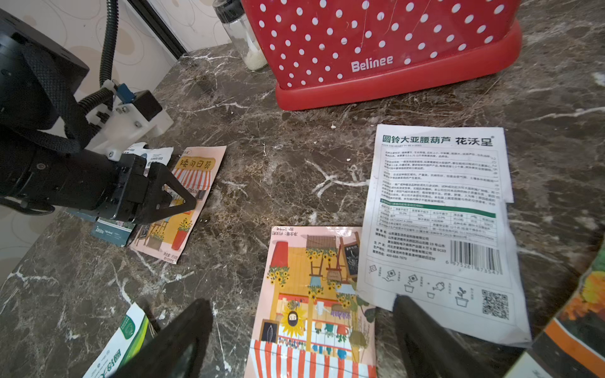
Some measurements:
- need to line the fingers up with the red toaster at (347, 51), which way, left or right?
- Right
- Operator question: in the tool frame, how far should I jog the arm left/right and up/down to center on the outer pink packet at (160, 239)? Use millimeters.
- 202mm to the left / 108mm down
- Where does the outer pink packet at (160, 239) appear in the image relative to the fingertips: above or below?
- Above
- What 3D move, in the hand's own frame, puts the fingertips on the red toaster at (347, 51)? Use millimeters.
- 47mm to the right / 108mm up / 199mm forward
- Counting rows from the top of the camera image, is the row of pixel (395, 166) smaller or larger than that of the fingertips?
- Smaller
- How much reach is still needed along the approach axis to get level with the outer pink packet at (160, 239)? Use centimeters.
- About 17.4cm
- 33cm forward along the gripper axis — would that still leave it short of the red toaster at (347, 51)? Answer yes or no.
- No
